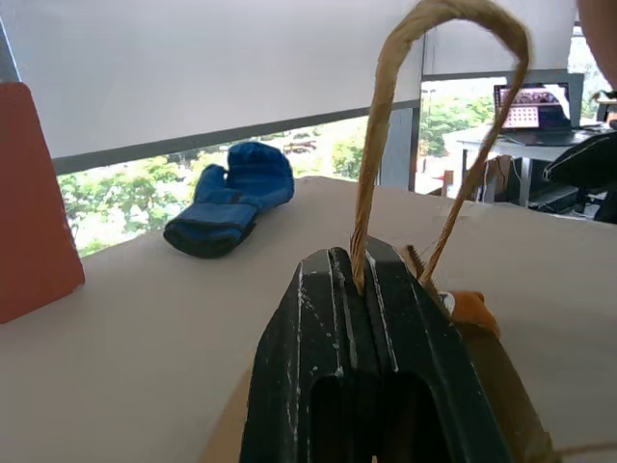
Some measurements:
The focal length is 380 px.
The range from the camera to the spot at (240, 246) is 551 mm.
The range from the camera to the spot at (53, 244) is 422 mm.
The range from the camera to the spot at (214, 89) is 861 mm.
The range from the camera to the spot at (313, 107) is 1121 mm.
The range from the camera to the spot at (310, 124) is 1127 mm.
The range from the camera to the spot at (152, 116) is 773 mm.
